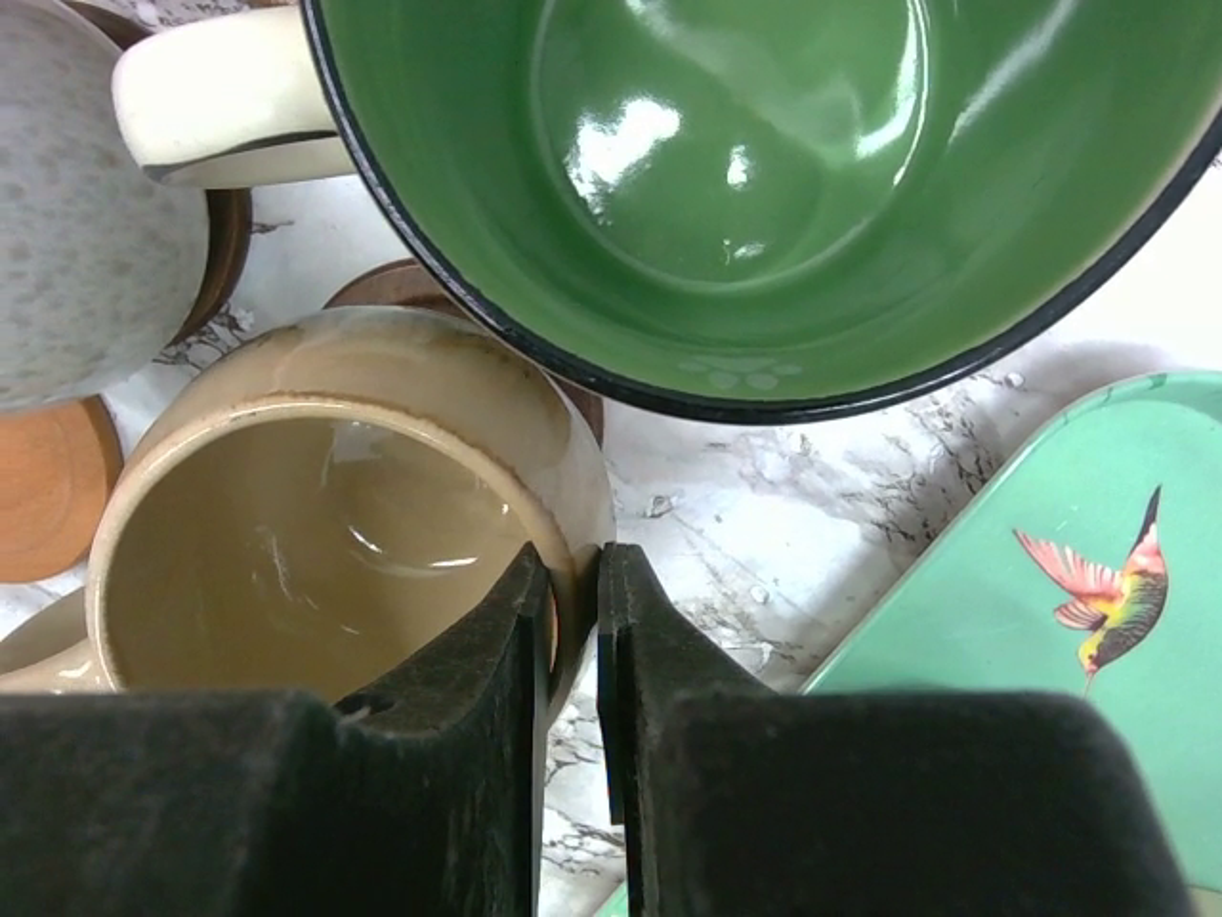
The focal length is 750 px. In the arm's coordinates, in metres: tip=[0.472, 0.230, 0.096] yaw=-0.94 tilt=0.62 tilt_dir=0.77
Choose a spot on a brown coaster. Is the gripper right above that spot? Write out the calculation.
Brown coaster: pixel (401, 281)
Spot straight below the gripper: (611, 458)
Offset right in the picture: about -0.056 m
Offset up in the picture: about 0.051 m
Picture right, in the arm's axes = (cos(yaw), sin(yaw)) = (cos(-0.94), sin(-0.94)) = (0.590, -0.808)
Picture up, in the arm's axes = (-sin(yaw), cos(yaw)) = (0.808, 0.590)
Move = offset right * picture right + offset up * picture up = -0.056 * (0.590, -0.808) + 0.051 * (0.808, 0.590) = (0.008, 0.075) m
Target = tip + move = (0.472, 0.230) + (0.008, 0.075) = (0.480, 0.305) m
Distance to move = sqrt(0.008^2 + 0.075^2) = 0.075 m
Lined up (within 0.02 m)? 0.075 >= 0.02, so no
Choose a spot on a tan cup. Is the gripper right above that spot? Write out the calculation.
Tan cup: pixel (329, 497)
Spot straight below the gripper: (611, 458)
Offset right in the picture: about -0.065 m
Offset up in the picture: about 0.001 m
Picture right, in the arm's axes = (cos(yaw), sin(yaw)) = (cos(-0.94), sin(-0.94)) = (0.590, -0.808)
Picture up, in the arm's axes = (-sin(yaw), cos(yaw)) = (0.808, 0.590)
Move = offset right * picture right + offset up * picture up = -0.065 * (0.590, -0.808) + 0.001 * (0.808, 0.590) = (-0.038, 0.053) m
Target = tip + move = (0.472, 0.230) + (-0.038, 0.053) = (0.434, 0.283) m
Distance to move = sqrt((-0.038)^2 + 0.053^2) = 0.065 m
Lined up (within 0.02 m)? 0.065 >= 0.02, so no
